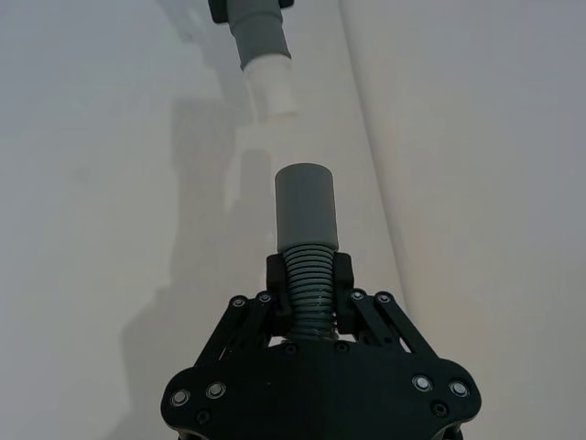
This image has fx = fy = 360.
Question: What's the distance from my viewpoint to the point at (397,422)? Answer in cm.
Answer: 9.5

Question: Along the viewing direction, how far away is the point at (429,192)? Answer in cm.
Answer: 39.1

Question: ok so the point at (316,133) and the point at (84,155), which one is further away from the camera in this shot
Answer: point at (316,133)

